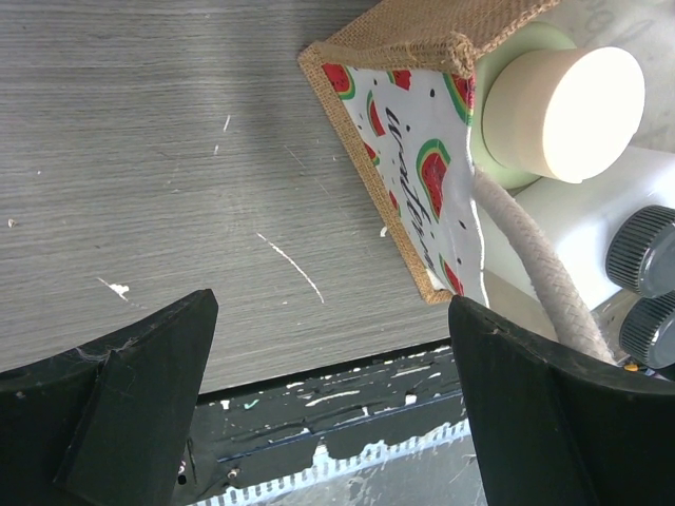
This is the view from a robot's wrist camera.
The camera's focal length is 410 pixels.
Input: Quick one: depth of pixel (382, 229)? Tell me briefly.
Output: Close to 0.318 m.
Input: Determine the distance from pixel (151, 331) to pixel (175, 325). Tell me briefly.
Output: ~0.011 m
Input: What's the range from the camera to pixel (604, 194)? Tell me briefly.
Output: About 0.164 m from the camera.
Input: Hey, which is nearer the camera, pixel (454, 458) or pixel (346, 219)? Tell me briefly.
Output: Going with pixel (346, 219).
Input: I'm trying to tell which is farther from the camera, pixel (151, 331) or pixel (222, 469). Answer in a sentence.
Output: Pixel (222, 469) is more distant.
